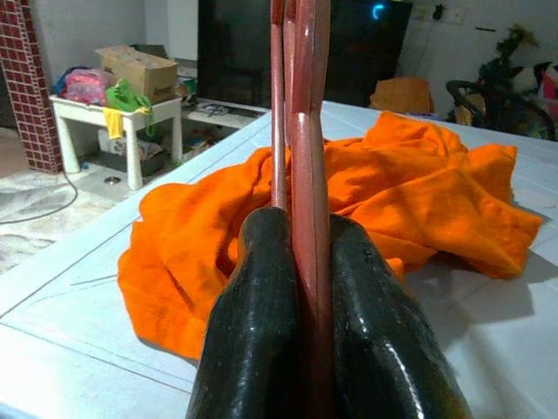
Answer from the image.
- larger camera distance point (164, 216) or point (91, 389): point (164, 216)
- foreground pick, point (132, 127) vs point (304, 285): point (304, 285)
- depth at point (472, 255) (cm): 23
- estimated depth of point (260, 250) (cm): 7
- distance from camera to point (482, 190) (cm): 29
